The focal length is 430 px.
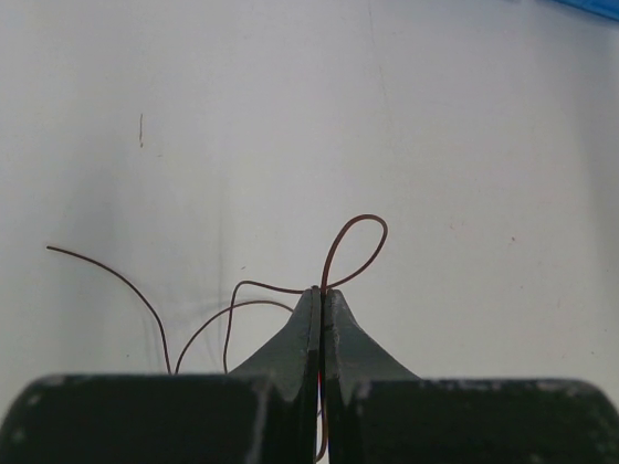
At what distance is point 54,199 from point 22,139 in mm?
44

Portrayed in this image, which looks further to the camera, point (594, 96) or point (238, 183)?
point (594, 96)

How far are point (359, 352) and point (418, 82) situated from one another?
1.179ft

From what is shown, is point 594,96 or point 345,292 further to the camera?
point 594,96

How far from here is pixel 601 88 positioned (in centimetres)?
47.0

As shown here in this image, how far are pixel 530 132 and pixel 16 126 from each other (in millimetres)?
440

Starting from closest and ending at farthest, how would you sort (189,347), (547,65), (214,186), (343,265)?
(189,347) < (214,186) < (343,265) < (547,65)

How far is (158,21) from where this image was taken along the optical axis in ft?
1.089

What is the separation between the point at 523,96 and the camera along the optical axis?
0.433 meters

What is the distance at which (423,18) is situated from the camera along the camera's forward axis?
0.409m

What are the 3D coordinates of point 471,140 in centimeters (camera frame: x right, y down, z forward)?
(15.4, -8.6, 40.4)

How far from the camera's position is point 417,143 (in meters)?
0.385

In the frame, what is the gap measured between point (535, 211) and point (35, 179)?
0.423 metres

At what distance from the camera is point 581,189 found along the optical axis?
439 millimetres

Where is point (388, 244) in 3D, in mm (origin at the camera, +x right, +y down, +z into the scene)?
(67, 11, 362)

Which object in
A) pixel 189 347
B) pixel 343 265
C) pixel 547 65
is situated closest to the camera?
pixel 189 347

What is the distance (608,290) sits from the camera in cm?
43.1

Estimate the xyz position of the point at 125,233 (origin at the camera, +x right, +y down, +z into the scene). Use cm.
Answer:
(-12.7, 0.1, 30.3)

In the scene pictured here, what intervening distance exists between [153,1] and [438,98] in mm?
252

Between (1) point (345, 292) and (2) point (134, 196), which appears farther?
(1) point (345, 292)

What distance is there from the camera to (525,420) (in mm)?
31

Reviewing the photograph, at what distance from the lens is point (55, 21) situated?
0.310 m

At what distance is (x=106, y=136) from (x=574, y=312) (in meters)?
0.442
